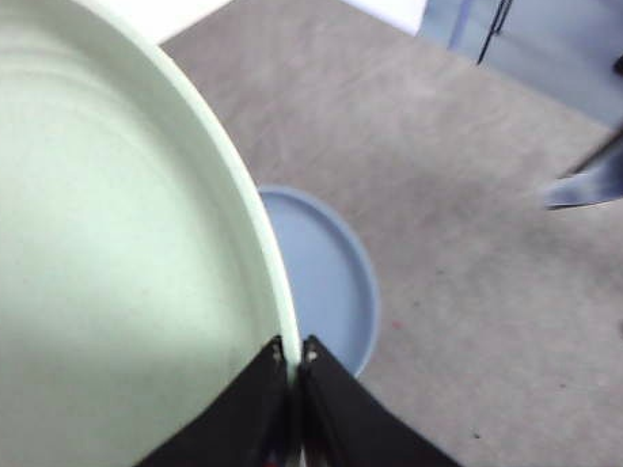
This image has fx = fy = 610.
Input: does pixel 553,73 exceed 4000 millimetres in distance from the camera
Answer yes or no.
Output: No.
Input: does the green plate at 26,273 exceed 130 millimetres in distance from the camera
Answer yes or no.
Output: Yes.
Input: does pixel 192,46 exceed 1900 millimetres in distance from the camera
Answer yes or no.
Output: No.
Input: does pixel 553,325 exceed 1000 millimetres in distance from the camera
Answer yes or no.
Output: No.
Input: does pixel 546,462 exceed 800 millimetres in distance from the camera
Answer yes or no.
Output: No.
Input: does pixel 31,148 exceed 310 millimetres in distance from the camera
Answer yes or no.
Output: No.
